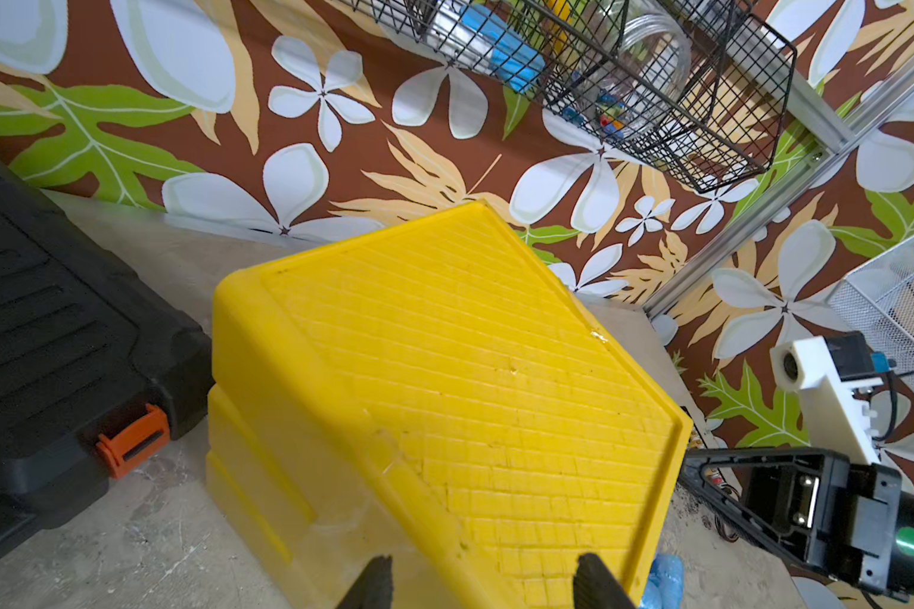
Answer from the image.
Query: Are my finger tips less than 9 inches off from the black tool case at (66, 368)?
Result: No.
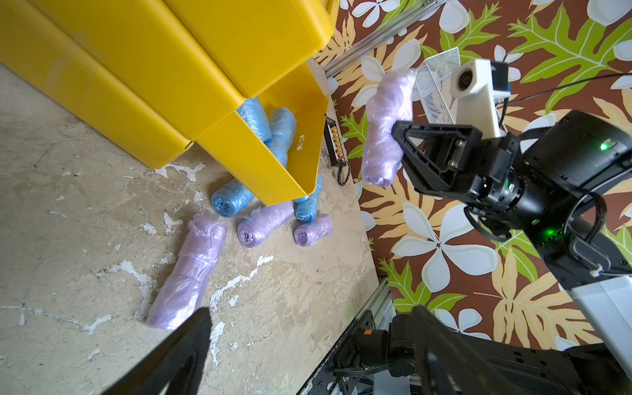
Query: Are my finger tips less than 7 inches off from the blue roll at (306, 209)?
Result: No.
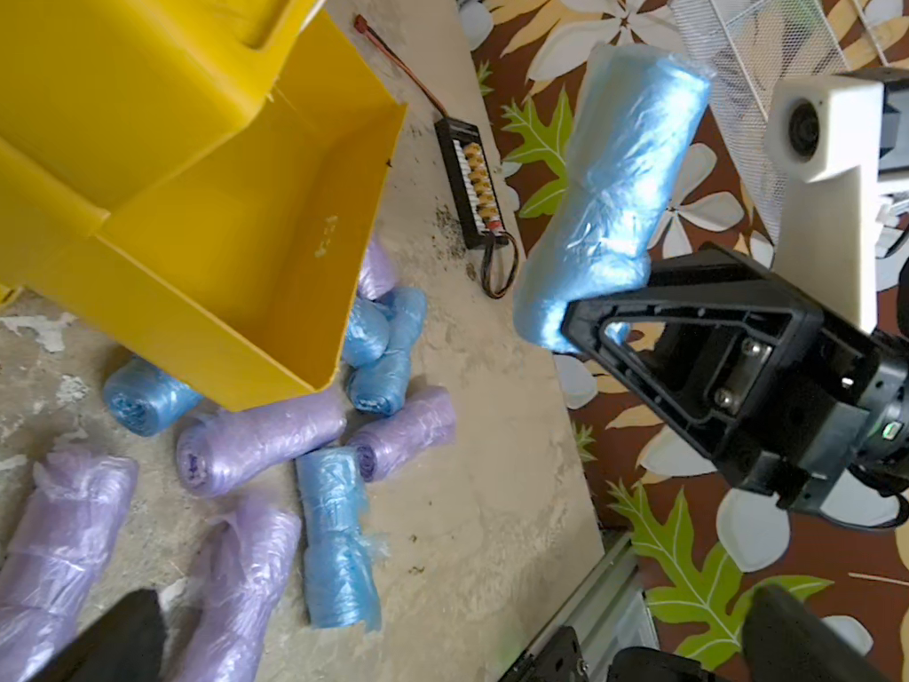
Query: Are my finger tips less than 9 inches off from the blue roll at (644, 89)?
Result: Yes.
